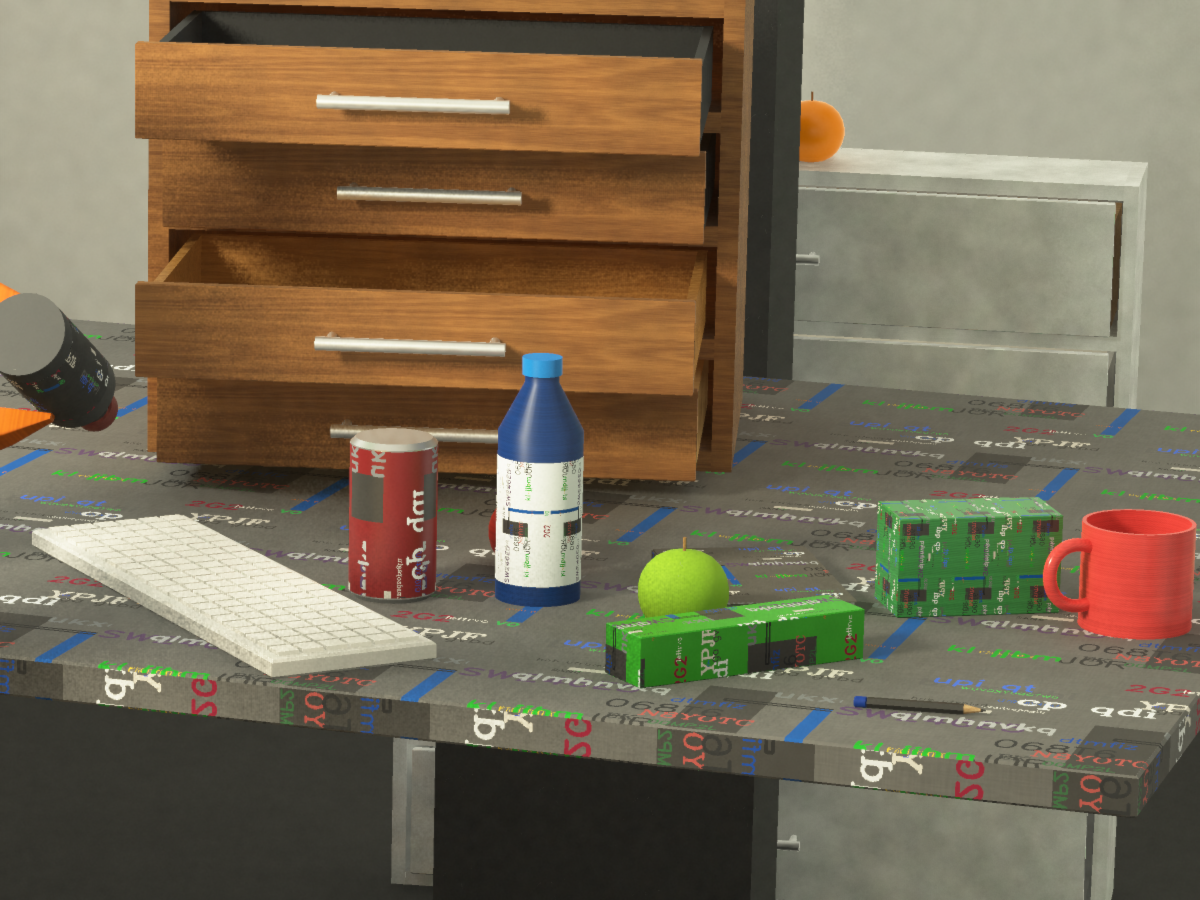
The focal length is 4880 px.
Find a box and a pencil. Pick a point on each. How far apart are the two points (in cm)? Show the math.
Box: pixel (965, 556), depth ≈ 364.7 cm
Pencil: pixel (914, 705), depth ≈ 338.7 cm
Difference in the image plane ≈ 11.2 cm
Depth difference = 364.7 − 338.7 = 26.0 cm
Distance = √(difference in the image plane² + depth difference²) = √(11.2² + 26.0²) = 28.3 cm
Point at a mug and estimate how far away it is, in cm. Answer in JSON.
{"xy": [1130, 574], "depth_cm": 359.2}
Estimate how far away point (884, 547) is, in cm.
367.5
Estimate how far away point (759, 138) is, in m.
5.009
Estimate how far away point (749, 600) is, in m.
3.636
